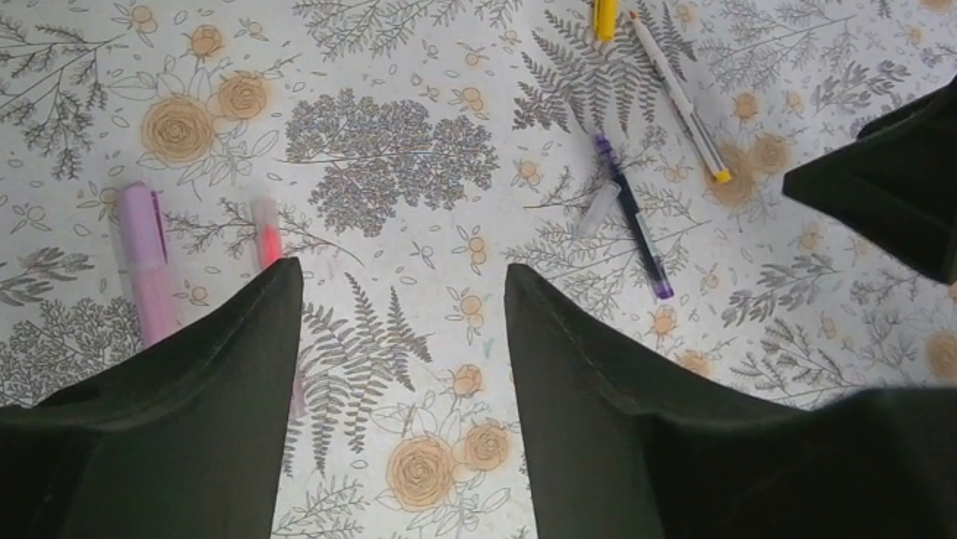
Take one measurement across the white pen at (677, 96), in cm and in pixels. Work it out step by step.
Actual size ≈ 13.6 cm
Opposite edges: (631, 11), (725, 183)
Size in pixels = √((725 - 631)² + (183 - 11)²) = 196 px
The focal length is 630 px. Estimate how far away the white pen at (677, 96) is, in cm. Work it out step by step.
Distance = focal length × actual size / size in pixels = 630 × 13.6 / 196 = 43.7 cm
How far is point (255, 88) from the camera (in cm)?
37.0
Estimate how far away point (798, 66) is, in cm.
47.4
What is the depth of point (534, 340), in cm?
11.5
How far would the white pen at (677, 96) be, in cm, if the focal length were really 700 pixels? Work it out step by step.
Distance = focal length × actual size / size in pixels = 700 × 13.6 / 196 = 48.6 cm
